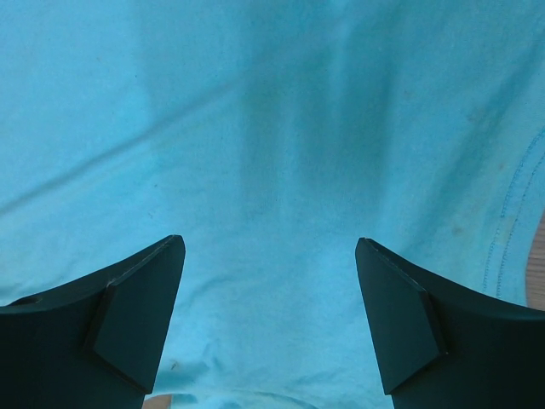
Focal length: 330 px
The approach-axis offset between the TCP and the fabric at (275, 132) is 0.078 metres.
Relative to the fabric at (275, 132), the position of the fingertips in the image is lower.
